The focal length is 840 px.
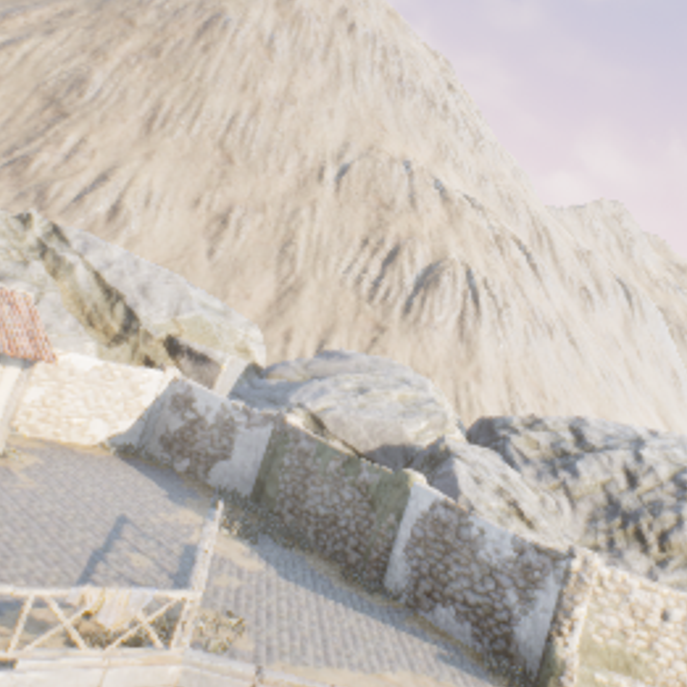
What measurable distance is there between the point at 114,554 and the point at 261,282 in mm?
37578

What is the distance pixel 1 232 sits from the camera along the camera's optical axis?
3736 cm

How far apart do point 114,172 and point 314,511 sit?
40.5m

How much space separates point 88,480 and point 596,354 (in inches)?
2128

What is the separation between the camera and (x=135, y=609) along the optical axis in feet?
52.9

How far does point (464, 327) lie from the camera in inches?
2336

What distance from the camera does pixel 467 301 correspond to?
6105cm

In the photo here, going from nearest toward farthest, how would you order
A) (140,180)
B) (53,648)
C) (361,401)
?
1. (53,648)
2. (361,401)
3. (140,180)

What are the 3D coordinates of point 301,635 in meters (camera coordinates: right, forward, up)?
(-0.75, 19.89, -6.11)

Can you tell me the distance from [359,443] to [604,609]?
1178 cm

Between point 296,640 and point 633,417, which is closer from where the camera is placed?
point 296,640

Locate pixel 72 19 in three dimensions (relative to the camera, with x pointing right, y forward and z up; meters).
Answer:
(-24.82, 77.39, 30.24)

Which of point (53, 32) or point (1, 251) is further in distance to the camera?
point (53, 32)

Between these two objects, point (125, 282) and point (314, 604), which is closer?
point (314, 604)

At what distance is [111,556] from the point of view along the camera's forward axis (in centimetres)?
2135

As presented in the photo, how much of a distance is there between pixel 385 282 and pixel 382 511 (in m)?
36.1

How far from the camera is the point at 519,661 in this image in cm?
2137

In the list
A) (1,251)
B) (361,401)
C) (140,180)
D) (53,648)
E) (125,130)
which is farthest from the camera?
(125,130)

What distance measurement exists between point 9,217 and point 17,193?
20.3 metres

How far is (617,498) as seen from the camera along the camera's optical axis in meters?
29.0

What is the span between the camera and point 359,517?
26399mm

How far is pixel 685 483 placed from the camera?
29619 mm

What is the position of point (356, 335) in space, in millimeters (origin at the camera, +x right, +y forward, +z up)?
(1118, 56046, 851)
